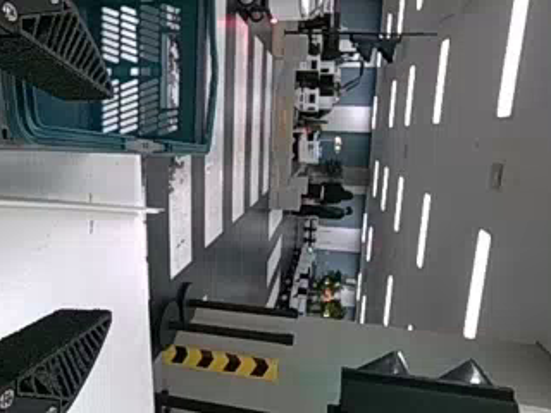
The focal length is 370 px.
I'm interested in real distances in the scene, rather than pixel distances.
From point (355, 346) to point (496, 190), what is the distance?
2.246m

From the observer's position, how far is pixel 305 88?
874.9 centimetres

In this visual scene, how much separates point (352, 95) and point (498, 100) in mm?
8972

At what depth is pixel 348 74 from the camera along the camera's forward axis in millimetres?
12445

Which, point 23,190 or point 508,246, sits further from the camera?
point 508,246

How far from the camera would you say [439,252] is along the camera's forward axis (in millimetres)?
5460

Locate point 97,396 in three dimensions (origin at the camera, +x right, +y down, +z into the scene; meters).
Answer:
(-0.255, 0.273, 0.517)

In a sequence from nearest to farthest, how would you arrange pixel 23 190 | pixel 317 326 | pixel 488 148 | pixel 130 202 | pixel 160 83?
1. pixel 23 190
2. pixel 160 83
3. pixel 130 202
4. pixel 317 326
5. pixel 488 148

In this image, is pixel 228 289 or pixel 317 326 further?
pixel 228 289

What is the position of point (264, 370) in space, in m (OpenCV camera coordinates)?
(-0.077, 1.082, 2.453)

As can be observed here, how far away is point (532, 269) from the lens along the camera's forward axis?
307.7 centimetres

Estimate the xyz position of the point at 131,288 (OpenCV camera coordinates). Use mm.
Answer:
(-236, 134, 597)

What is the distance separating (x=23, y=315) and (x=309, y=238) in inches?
504.46

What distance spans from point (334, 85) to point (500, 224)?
6.970 meters

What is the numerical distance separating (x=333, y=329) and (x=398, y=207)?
5952 millimetres

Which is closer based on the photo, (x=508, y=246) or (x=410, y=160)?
(x=508, y=246)

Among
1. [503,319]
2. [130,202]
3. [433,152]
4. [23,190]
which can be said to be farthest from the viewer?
[433,152]

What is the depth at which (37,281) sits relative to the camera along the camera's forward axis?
39.2 cm

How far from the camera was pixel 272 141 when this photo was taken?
6726 mm

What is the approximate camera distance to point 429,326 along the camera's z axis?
5.662 meters

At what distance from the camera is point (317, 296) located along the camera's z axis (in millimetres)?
10666

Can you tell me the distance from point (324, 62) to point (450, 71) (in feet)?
14.449

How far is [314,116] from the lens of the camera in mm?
10186
